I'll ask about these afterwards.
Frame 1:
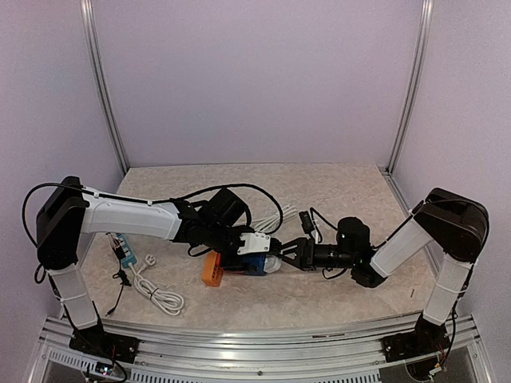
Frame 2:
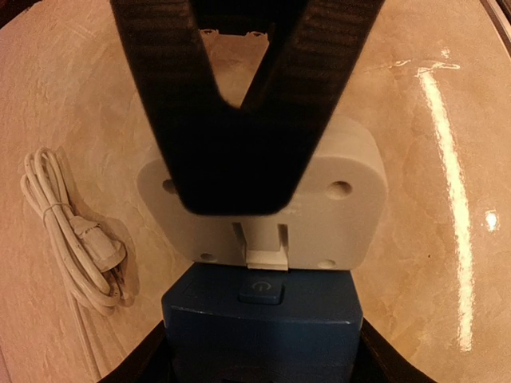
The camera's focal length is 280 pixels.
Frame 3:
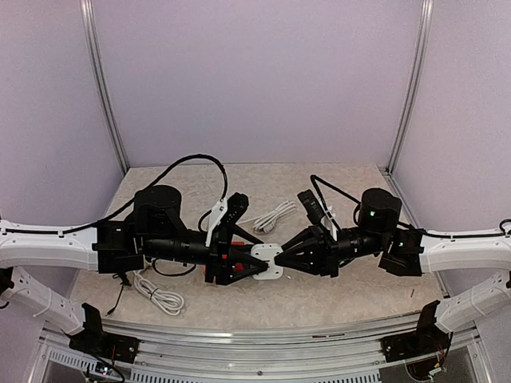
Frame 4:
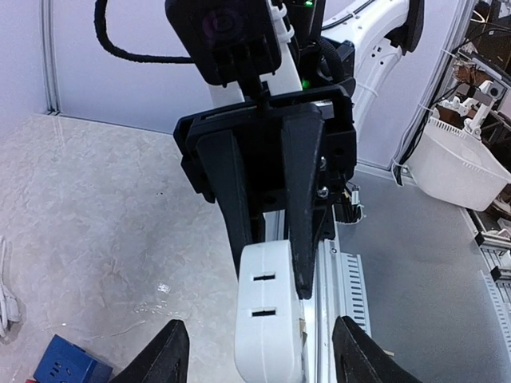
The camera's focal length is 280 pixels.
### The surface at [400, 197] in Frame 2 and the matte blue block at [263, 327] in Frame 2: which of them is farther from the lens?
I'd go with the surface at [400, 197] in Frame 2.

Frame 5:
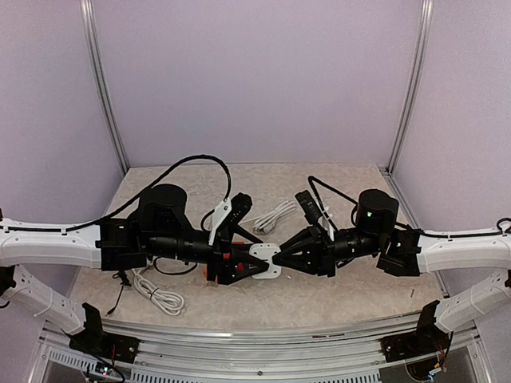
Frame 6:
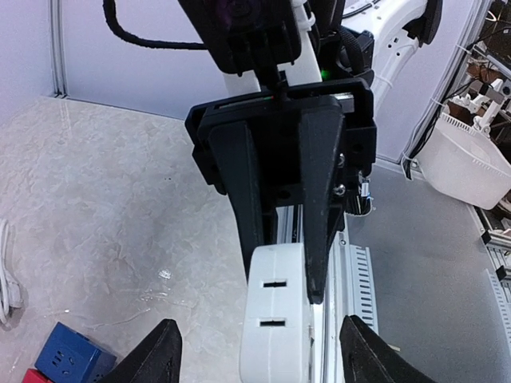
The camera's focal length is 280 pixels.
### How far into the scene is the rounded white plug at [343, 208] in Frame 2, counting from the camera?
It's 7 cm away.

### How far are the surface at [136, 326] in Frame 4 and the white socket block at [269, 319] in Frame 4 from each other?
Just about 31 cm.

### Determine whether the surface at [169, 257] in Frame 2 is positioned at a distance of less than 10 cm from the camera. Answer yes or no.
no

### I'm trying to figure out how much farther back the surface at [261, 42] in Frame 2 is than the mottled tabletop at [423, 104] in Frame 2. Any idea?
Looks like 4 cm.

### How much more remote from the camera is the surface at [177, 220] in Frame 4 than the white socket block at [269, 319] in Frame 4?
Around 38 cm deeper.

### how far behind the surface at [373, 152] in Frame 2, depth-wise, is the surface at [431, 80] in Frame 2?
Roughly 7 cm.

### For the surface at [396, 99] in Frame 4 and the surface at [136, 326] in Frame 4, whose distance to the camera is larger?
The farther one is the surface at [396, 99] in Frame 4.

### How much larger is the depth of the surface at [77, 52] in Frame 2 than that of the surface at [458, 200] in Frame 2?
I'd say 13 cm.

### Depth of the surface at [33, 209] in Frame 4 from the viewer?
Close to 40 cm.

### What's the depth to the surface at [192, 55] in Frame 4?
10 cm, roughly.

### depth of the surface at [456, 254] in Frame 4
The camera is 52 cm from the surface at [456, 254] in Frame 4.

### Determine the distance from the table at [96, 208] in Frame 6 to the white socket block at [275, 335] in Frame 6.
Around 43 cm, point to point.

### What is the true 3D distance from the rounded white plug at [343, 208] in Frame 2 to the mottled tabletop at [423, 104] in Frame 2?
Roughly 11 cm in a straight line.

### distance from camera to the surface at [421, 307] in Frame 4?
Estimated at 40 cm.

